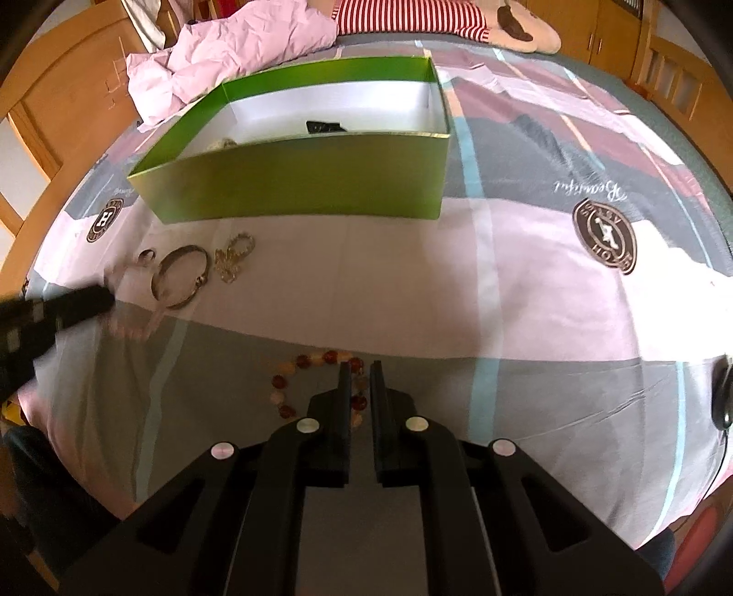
Estimate how far from the lens the point at (427, 221) is. I need it in m.
Answer:
0.197 metres
Estimate how far from the lens the point at (478, 413) is. I need it in m.
Answer:
0.135 metres
Estimate how far from the lens the point at (463, 397) is. I need it in m.
Answer:
0.140 metres
Estimate how far from the lens the point at (277, 404) is. I need it in m.
Answer:
0.148 metres
